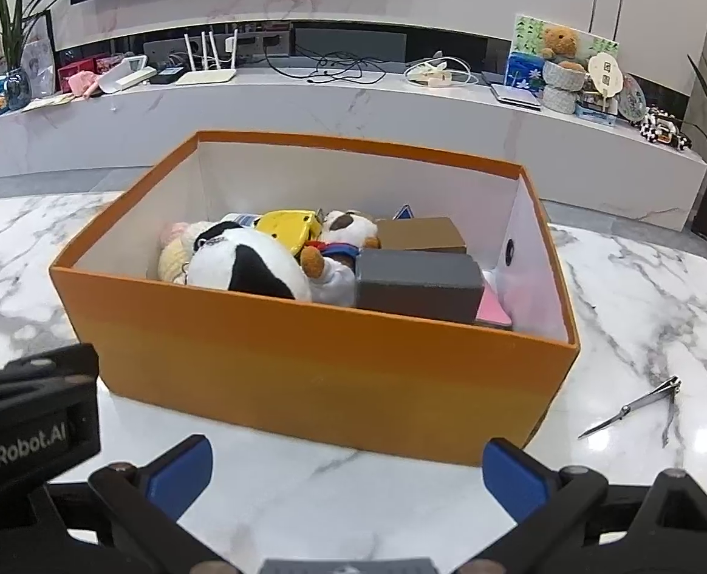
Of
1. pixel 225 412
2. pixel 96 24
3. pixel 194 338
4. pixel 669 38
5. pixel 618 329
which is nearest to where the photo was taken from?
pixel 194 338

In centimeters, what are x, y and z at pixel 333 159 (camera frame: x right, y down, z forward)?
(-1.7, -10.9, 37.9)

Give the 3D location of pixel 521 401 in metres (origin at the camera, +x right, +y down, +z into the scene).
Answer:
(0.087, 0.057, 0.218)

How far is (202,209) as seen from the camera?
16.58 inches

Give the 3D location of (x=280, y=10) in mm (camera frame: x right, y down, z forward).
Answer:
(-246, -975, 1368)

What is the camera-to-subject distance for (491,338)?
197mm

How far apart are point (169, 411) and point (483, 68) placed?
62.61 inches

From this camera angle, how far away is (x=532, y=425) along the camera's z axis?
23.0 centimetres

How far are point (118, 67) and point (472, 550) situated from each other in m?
1.80

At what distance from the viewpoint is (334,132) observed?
1.40 meters

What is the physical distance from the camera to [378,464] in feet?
0.87

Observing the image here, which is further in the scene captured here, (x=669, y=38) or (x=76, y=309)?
(x=669, y=38)

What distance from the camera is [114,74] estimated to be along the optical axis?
1384 mm

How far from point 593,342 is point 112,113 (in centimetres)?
163.6

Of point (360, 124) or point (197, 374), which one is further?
point (360, 124)

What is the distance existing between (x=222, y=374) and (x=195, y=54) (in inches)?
61.65

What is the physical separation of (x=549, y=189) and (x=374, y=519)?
55.97 inches

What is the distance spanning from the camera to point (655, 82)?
130.6cm

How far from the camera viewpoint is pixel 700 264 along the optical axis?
485mm

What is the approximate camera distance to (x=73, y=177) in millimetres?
1501

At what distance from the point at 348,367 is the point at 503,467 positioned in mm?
121

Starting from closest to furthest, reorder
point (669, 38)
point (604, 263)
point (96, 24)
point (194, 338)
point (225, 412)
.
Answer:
point (194, 338) → point (225, 412) → point (604, 263) → point (669, 38) → point (96, 24)

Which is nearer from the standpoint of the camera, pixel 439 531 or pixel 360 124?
pixel 439 531
